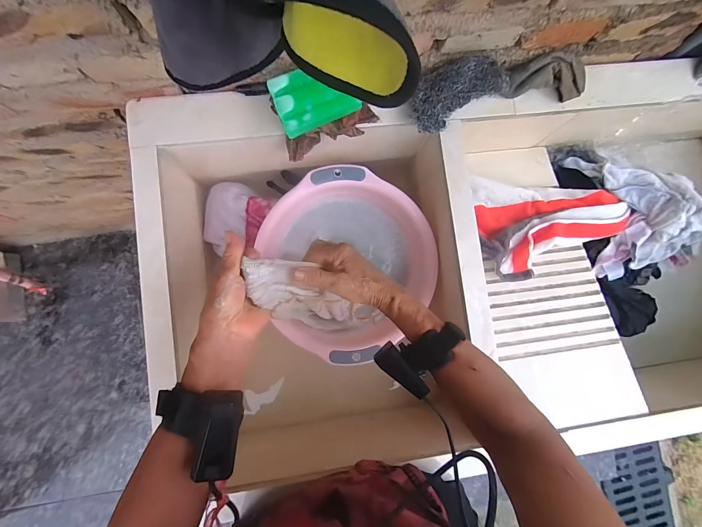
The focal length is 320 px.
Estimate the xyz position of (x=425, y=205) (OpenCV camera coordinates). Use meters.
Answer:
(0.129, -0.101, 0.564)

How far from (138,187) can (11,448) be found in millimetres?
1084

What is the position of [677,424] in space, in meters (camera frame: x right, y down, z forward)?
(0.612, 0.301, 0.608)

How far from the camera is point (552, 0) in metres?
0.374

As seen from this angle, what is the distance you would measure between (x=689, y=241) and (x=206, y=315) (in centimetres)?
76.7

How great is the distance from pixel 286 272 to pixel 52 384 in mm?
1088

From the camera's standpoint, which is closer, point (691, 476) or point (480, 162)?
point (480, 162)

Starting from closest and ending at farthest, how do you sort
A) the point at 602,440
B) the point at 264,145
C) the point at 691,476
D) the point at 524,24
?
the point at 524,24 → the point at 264,145 → the point at 602,440 → the point at 691,476

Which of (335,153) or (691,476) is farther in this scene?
(691,476)

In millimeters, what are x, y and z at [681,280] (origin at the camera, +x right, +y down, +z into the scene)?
(749, 39, 735)

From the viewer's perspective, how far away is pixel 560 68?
1.508 ft

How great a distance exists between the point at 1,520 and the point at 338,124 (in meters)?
1.460

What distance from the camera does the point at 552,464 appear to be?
267mm

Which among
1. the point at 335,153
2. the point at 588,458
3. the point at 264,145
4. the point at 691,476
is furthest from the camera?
the point at 691,476

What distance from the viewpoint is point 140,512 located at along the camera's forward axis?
265 mm

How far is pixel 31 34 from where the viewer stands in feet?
1.051

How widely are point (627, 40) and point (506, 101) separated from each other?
0.602 ft

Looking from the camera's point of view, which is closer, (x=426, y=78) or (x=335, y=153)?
(x=426, y=78)

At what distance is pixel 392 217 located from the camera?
1.769 ft

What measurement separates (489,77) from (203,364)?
1.650 feet

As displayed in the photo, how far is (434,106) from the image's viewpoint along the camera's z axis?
1.446ft

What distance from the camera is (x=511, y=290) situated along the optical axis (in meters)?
0.524

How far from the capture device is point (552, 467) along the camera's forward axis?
0.871 ft
